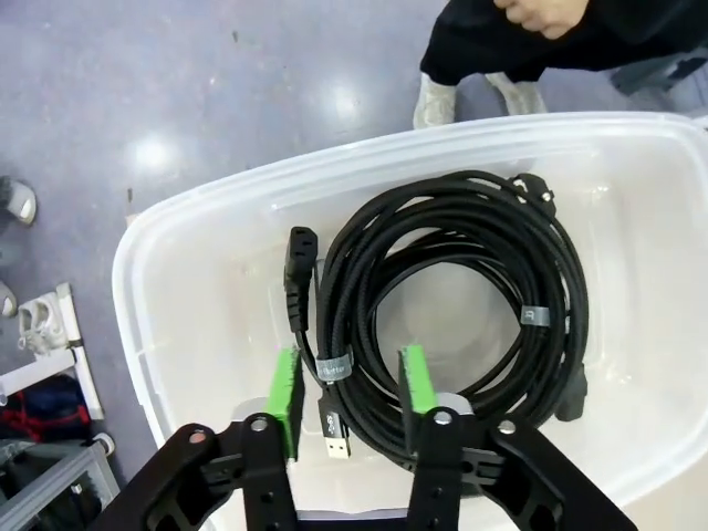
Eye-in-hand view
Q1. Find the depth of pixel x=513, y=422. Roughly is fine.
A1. 96 mm

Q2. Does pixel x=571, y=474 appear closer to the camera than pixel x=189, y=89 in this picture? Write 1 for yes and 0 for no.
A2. 1

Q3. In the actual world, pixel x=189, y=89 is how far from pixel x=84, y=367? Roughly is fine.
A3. 1023 mm

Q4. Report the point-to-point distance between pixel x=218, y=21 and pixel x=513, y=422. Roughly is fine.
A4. 1414 mm

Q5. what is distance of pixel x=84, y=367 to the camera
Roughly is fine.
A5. 1173 mm

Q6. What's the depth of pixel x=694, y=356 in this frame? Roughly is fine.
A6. 188 mm

